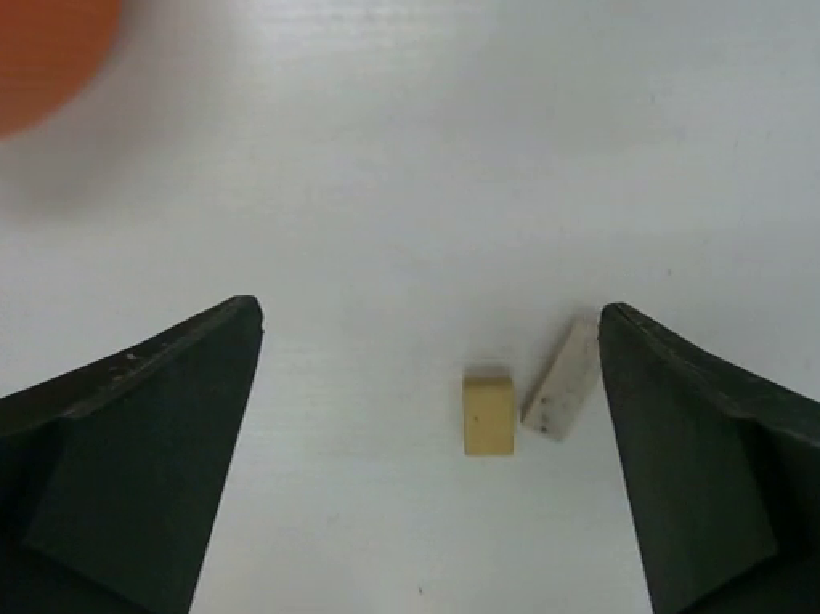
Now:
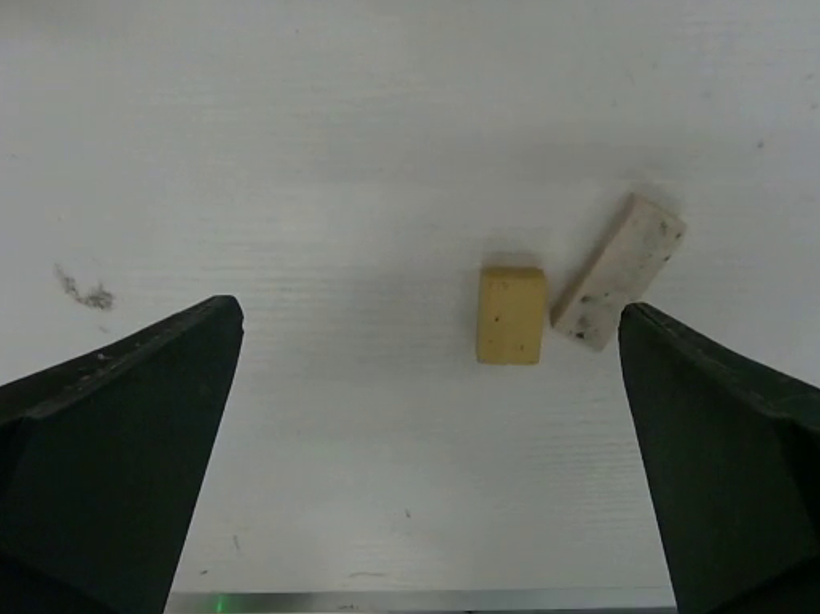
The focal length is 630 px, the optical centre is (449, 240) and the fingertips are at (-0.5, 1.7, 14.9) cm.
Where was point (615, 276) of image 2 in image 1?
[565, 380]
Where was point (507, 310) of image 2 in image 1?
[484, 412]
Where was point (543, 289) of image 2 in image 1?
[511, 394]
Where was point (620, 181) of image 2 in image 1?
[563, 306]
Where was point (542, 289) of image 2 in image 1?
[510, 394]
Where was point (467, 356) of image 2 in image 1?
[457, 451]
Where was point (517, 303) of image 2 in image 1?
[491, 406]
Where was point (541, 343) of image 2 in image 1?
[514, 437]
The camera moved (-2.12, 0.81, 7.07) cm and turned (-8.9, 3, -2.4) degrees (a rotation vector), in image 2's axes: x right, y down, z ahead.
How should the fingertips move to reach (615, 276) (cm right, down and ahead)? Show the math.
In image 1: (565, 380)
Lens distortion: small
With the camera's turn undone = (565, 380) rotated by (8.9, -3, 2.4) degrees = (525, 283)
Parallax in x = 525 - 615 = -90 px
Pixels from centre = 525 - 449 = 76 px
Depth = (focal length * move right - pixels from centre * move ahead) / parallax = (630 * (-2.12) - 76 * 7.07) / (-90) = (-1335.6 - 537.32) / (-90) = -1872.92 / (-90) = 20.8 cm
Right of the camera = (x - centre x) * depth / focal length = (615 - 449) * 20.8 / 630 = 5.5 cm
Down from the camera = (y - centre y) * depth / focal length = (276 - 240) * 20.8 / 630 = 1.2 cm
From the fingertips = (right, down, depth) - fingertips = (5.5, 1.2, 20.8) - (-0.5, 1.7, 14.9) = (6.0, -0.5, 5.9) cm
Between the fingers? no
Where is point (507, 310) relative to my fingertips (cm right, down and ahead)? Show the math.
In image 1: (484, 412)
Lens distortion: small
With the camera's turn undone = (484, 412) rotated by (8.9, -3, 2.4) degrees = (445, 311)
Parallax in x = 445 - 507 = -62 px
Pixels from centre = 445 - 449 = -4 px
Depth = (focal length * move right - pixels from centre * move ahead) / parallax = (630 * (-2.12) - (-4) * 7.07) / (-62) = (-1335.6 - (-28.28)) / (-62) = -1307.32 / (-62) = 21.1 cm
Right of the camera = (x - centre x) * depth / focal length = (507 - 449) * 21.1 / 630 = 1.9 cm
Down from the camera = (y - centre y) * depth / focal length = (310 - 240) * 21.1 / 630 = 2.3 cm
From the fingertips = (right, down, depth) - fingertips = (1.9, 2.3, 21.1) - (-0.5, 1.7, 14.9) = (2.4, 0.6, 6.2) cm
Between the fingers? no
